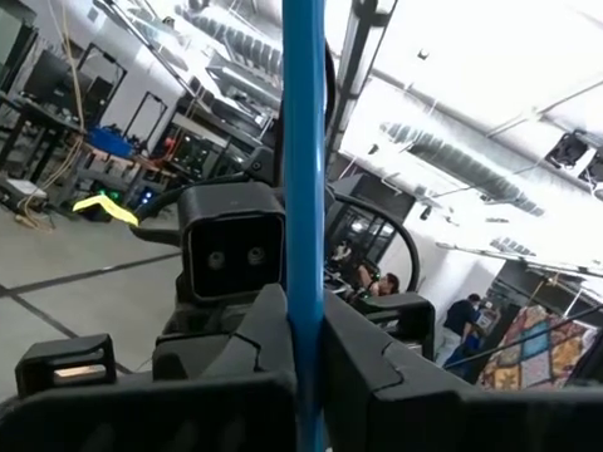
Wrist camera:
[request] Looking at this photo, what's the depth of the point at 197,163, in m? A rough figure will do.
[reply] About 5.29 m.
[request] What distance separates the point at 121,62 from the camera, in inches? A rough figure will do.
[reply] About 194 in.
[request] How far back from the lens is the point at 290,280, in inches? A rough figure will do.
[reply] About 3 in.
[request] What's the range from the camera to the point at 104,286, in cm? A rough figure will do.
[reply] About 320 cm.
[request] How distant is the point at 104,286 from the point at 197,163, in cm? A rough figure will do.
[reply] About 248 cm.
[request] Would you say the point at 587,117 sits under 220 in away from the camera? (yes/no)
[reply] Yes.
